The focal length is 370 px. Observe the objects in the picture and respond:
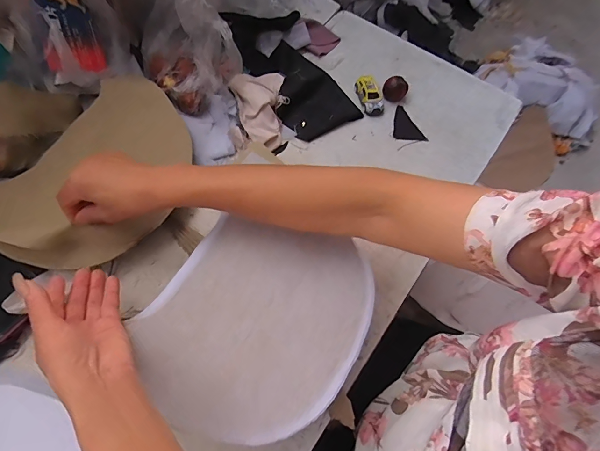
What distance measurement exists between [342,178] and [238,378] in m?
0.201

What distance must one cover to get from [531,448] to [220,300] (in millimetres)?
250

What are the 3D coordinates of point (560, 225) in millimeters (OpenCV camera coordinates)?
(154, -1, 230)

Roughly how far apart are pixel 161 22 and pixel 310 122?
243 mm

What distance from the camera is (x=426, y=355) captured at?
50.0cm

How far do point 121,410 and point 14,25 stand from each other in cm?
51.4

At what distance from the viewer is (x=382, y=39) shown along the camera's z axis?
617mm

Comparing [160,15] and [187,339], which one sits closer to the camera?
[187,339]

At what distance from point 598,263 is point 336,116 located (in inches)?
15.43

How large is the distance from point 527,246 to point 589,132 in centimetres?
106.3

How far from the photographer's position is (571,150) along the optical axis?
1.056m

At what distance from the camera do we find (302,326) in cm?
35.8

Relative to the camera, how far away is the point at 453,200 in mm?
284

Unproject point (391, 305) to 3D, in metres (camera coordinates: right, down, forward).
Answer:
(0.106, 0.093, 0.446)

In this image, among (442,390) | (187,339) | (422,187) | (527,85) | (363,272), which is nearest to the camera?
(422,187)

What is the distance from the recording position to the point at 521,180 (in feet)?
3.575

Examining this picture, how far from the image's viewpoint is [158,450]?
0.857 feet

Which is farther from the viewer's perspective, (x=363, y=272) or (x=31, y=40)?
(x=31, y=40)

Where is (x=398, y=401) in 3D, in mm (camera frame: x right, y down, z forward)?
(115, 207, 456)

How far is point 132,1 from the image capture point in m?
0.471

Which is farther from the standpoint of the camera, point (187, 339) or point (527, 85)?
point (527, 85)

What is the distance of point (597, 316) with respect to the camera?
213 mm

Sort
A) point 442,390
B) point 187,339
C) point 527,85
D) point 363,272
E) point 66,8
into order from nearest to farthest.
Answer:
point 187,339 < point 363,272 < point 442,390 < point 66,8 < point 527,85
